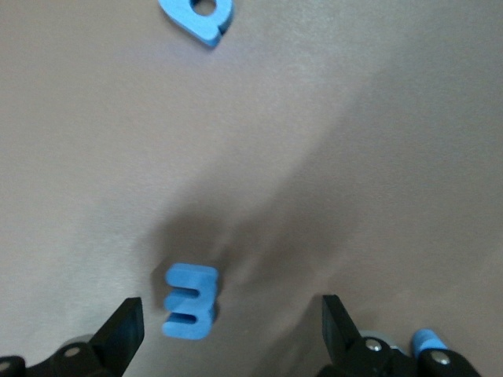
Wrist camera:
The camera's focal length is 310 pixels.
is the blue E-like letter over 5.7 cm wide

no

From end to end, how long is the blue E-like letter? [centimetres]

3.8 cm

